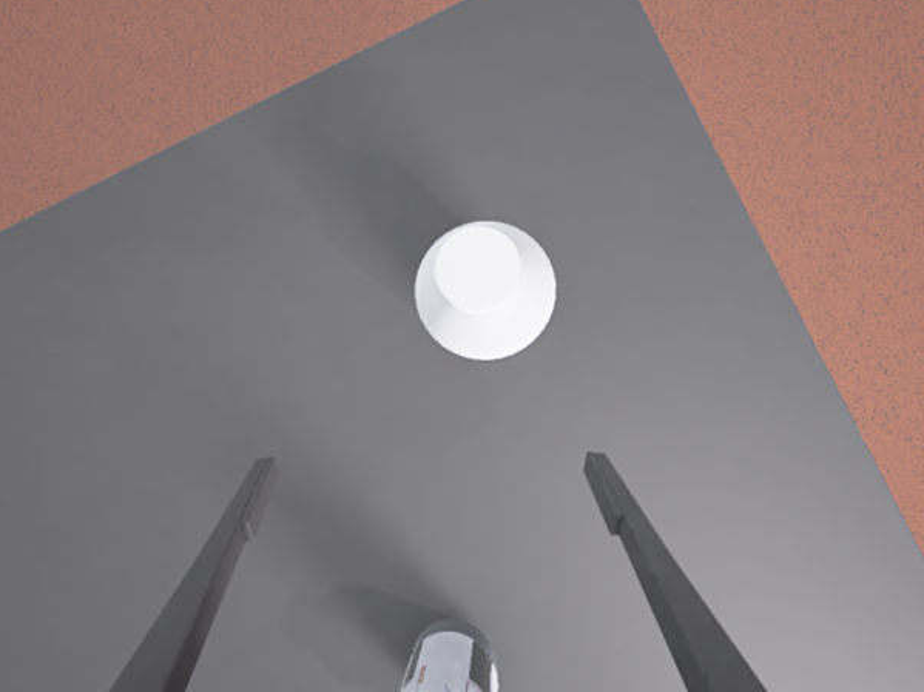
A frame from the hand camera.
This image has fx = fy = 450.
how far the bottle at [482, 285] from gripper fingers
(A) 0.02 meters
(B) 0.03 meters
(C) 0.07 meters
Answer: (C)
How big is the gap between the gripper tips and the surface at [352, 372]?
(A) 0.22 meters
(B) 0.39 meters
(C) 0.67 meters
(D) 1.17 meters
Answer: (A)
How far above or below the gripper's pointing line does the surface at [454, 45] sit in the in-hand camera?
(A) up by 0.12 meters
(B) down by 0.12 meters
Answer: (A)
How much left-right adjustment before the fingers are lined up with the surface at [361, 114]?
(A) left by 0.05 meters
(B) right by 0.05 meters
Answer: (A)
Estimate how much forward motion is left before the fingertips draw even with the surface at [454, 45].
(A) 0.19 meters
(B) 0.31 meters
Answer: (B)
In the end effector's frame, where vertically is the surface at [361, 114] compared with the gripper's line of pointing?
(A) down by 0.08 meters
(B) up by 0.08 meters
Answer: (B)
